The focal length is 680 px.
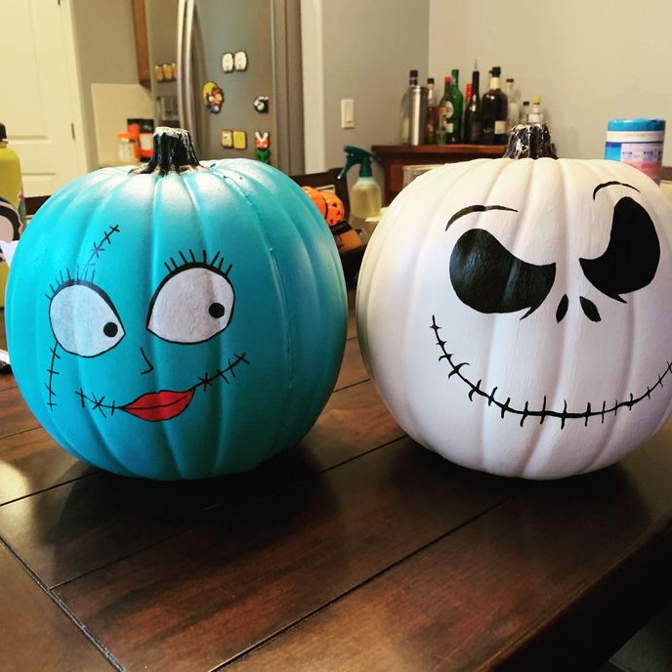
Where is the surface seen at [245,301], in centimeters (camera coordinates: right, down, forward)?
(-7, -3, 52)

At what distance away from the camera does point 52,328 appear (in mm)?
517

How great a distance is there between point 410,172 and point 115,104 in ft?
12.0

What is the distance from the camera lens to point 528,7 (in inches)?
122

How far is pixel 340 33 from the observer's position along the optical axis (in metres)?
3.07

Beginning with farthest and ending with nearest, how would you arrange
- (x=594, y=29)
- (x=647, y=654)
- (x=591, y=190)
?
1. (x=594, y=29)
2. (x=647, y=654)
3. (x=591, y=190)

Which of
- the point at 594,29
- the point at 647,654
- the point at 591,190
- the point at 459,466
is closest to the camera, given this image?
the point at 591,190

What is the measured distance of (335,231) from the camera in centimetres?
124

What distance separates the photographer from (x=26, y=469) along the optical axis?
633 millimetres

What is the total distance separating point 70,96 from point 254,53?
155cm

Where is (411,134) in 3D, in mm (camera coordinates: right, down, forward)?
(367, -979, 3313)

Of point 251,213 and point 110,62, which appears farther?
point 110,62

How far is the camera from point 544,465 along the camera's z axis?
0.57 metres

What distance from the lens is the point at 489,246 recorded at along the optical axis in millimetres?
520

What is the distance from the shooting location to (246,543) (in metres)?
0.51

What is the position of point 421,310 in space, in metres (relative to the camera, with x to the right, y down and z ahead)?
(0.07, -0.02, 0.54)

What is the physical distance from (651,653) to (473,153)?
7.89ft

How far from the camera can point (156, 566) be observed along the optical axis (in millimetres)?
485

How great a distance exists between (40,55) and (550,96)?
2858mm

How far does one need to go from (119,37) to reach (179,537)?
4.47 m

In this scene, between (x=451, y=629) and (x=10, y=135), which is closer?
(x=451, y=629)

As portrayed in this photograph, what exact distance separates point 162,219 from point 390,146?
9.71 ft

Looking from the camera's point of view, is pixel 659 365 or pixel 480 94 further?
pixel 480 94
